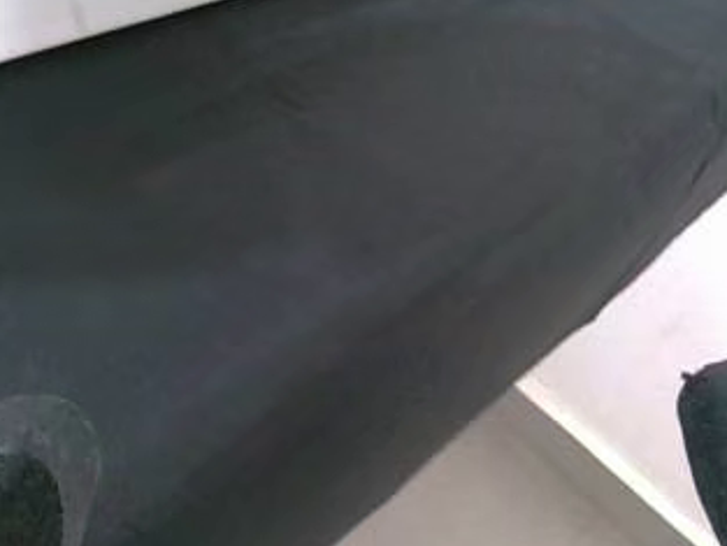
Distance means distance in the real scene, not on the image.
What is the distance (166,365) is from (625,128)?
0.170 meters

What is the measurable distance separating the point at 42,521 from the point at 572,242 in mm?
203

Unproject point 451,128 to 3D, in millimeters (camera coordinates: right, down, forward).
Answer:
(24, -39, 266)

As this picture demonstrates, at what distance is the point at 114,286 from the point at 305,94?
0.084 metres

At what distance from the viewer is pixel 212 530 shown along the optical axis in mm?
182

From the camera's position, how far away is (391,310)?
0.219 meters

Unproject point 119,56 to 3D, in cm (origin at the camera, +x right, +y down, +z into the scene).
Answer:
(-6.2, -5.4, 24.2)

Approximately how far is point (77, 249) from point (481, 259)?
0.098 m

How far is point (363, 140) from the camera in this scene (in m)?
0.250

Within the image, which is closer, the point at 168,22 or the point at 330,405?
the point at 330,405

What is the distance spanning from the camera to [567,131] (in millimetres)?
284

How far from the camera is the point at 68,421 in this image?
93 millimetres

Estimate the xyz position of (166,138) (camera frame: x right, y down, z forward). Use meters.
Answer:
(-0.047, -0.032, 0.228)

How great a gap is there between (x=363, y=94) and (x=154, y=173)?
0.228 ft

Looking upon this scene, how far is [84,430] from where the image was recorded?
9.6 centimetres

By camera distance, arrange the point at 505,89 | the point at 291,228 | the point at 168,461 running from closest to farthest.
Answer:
the point at 168,461, the point at 291,228, the point at 505,89

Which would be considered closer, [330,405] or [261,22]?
[330,405]

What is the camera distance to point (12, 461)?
0.080 m

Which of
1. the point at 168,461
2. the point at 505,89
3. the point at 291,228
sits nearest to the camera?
the point at 168,461

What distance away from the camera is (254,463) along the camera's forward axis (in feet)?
0.616

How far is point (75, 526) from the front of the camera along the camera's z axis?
0.093 meters

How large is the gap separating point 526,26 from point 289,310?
153 mm

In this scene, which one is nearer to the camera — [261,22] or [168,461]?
[168,461]
